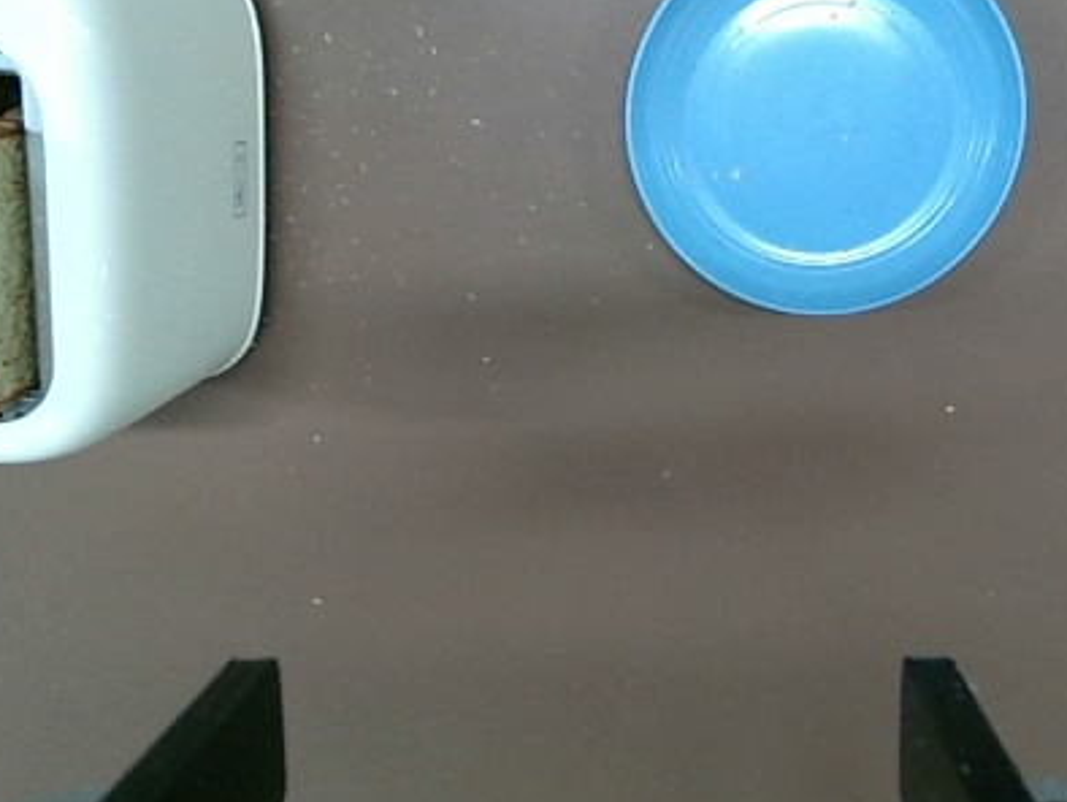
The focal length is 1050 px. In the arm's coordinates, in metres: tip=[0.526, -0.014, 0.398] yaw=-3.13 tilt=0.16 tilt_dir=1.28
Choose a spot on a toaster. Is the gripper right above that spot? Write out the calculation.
Toaster: at (112, 163)
Where the gripper would land: (675, 226)
Gap right in the image ≈ -0.216 m
Gap up in the image ≈ 0.053 m
Image right, in the arm's axes = (cos(yaw), sin(yaw)) = (cos(-3.13), sin(-3.13)) = (-1.000, -0.012)
Image up, in the arm's axes = (-sin(yaw), cos(yaw)) = (0.012, -1.000)
Move = gap right × image right + gap up × image up = -0.216 × (-1.000, -0.012) + 0.053 × (0.012, -1.000) = (0.217, -0.050) m
Target = tip + move = (0.526, -0.014) + (0.217, -0.050) = (0.743, -0.064) m
Length of the move = √(0.217² + (-0.050)²) = 0.223 m
Lined up (within 0.02 m)? 0.223 ≥ 0.02, so no
